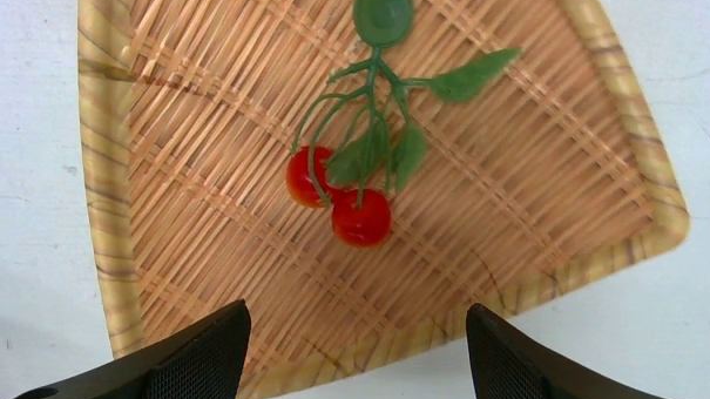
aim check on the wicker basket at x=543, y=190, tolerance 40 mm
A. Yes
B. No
B. No
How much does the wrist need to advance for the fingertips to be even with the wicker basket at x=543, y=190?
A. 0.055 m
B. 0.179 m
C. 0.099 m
A. 0.055 m
